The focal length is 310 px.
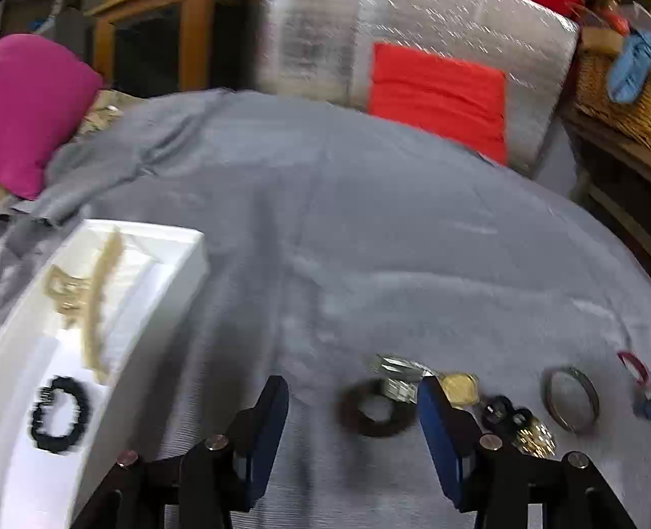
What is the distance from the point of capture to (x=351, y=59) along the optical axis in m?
0.813

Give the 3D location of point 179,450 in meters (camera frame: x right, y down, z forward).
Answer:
(-0.076, 0.090, 0.122)

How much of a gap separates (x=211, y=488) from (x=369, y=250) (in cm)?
26.6

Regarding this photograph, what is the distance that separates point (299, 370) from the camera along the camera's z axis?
194mm

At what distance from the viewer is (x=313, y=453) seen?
146mm

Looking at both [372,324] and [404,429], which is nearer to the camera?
[404,429]

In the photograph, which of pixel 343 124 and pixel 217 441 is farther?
pixel 343 124

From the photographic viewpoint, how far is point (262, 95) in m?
0.581

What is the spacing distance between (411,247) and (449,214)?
11.6 centimetres

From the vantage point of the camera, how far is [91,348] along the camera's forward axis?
0.149 m

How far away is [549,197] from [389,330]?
56.8cm

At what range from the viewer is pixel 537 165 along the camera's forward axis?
91.0 centimetres

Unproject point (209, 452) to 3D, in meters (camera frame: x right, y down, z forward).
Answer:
(-0.033, 0.051, 0.070)

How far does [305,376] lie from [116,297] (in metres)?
0.162

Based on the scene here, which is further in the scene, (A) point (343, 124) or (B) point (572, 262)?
(A) point (343, 124)

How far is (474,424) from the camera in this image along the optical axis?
75 millimetres

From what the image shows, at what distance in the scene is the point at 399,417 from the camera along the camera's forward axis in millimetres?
166
